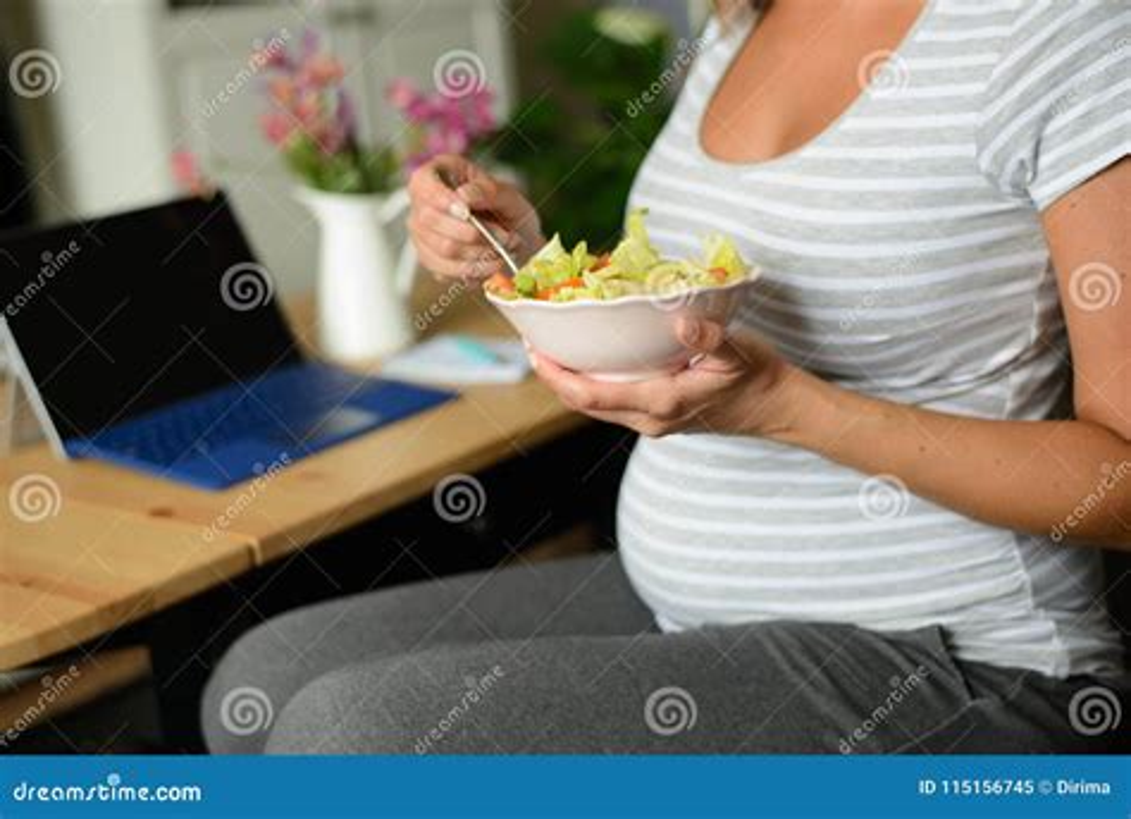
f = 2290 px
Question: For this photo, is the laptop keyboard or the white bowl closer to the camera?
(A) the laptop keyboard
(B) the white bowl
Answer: (B)

